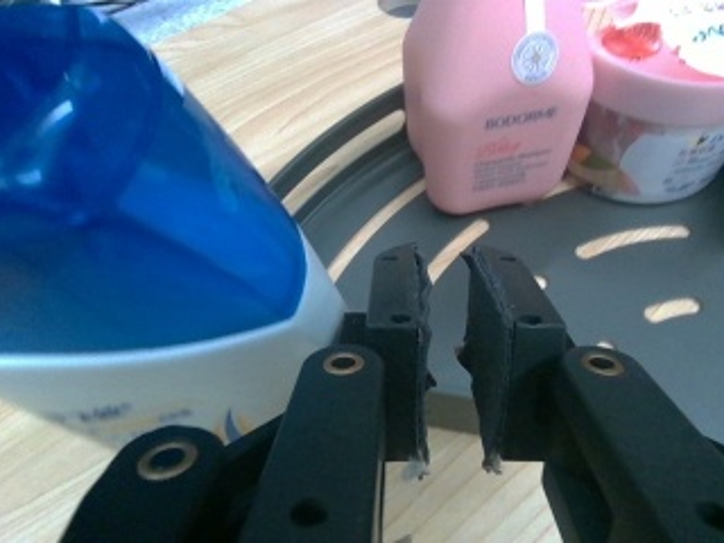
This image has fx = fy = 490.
Measured from the camera, point 464,195 is 222 millimeters away.
Measured from the camera, point 720,48 is 184 millimeters away.
Measured from the camera, point 573,485 is 69 millimeters away.
Measured from the camera, point 469,451 is 182 millimeters away.
Measured from the camera, point 666,179 is 214 millimeters away.
Measured from the camera, point 39,469 is 200 millimeters away.
Point 231,125 is at a depth of 303 millimeters.
A straight line from point 231,125 to point 464,195 would be 158 millimeters long.
